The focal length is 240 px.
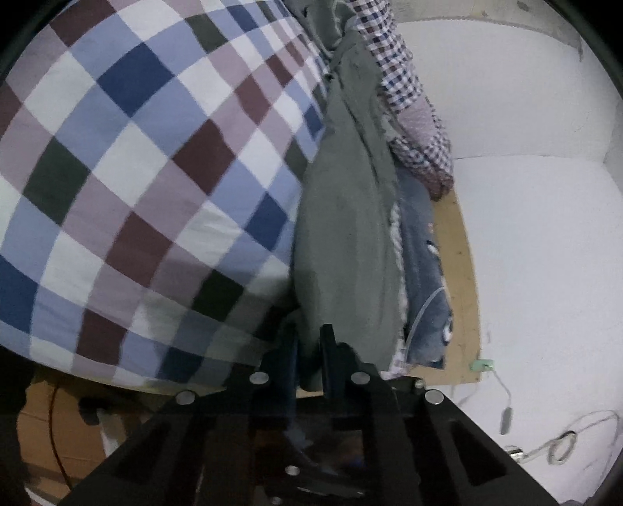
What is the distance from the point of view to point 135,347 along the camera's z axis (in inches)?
3.53

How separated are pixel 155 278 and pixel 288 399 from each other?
7.4cm

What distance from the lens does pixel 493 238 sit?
109.5cm

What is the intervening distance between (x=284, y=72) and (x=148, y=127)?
0.112 m

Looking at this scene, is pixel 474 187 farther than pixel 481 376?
Yes

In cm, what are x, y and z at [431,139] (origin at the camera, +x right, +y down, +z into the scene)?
(58.6, -61.9, 89.1)

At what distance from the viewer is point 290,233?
142 millimetres

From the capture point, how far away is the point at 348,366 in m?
0.095

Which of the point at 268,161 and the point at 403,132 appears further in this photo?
the point at 403,132

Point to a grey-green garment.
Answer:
(347,234)

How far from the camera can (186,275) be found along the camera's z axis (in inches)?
3.94

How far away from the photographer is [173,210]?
0.084 meters

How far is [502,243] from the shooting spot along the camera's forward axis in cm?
106.0

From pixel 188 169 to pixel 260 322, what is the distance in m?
0.098

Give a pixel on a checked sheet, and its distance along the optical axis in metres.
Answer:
(136, 175), 0.068 metres

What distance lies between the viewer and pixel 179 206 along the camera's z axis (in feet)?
0.280

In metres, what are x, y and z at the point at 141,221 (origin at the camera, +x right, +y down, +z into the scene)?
(-0.064, -0.019, 0.076)

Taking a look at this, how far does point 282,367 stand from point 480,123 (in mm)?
1823

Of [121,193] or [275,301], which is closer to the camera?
[121,193]
